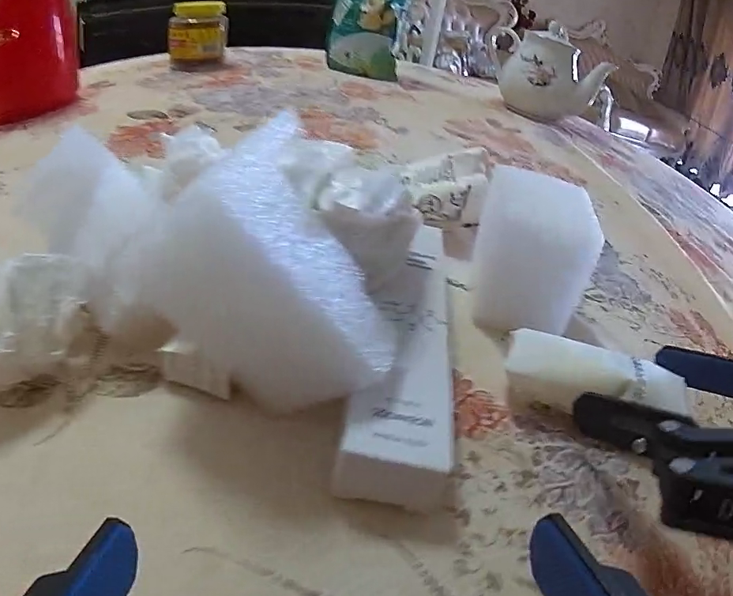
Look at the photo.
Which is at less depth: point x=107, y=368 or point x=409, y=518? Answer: point x=409, y=518
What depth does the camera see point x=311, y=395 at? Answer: 15.4 cm
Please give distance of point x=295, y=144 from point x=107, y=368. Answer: 11.6 cm
